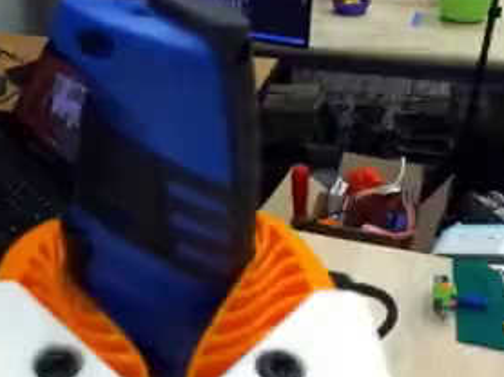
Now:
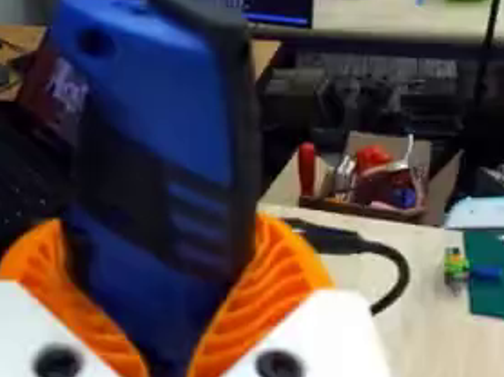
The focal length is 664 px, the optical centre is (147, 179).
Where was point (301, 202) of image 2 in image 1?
[294, 223]
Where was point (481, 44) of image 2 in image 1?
[474, 67]
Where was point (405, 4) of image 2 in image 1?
[400, 25]
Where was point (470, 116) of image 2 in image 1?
[462, 138]
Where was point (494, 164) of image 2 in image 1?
[484, 190]
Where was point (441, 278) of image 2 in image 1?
[429, 305]
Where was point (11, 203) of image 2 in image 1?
[6, 217]
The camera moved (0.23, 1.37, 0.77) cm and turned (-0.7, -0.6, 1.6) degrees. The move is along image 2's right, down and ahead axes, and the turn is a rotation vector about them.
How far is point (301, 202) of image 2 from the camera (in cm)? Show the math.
Same point in image 1: (294, 223)
Lens distortion: small
Without the rotation = (294, 223) rotated by (0.7, 0.6, -1.6) degrees = (302, 211)
Disparity in y = 211 - 202 = 9 px, too small to triangulate
Depth ≈ 102.4 cm
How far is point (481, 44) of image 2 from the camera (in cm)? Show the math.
Same point in image 1: (474, 67)
Lens distortion: small
Without the rotation = (474, 67) rotated by (0.7, 0.6, -1.6) degrees = (480, 49)
Disparity in y = 49 - 44 = 5 px, too small to triangulate
Depth ≈ 193.1 cm
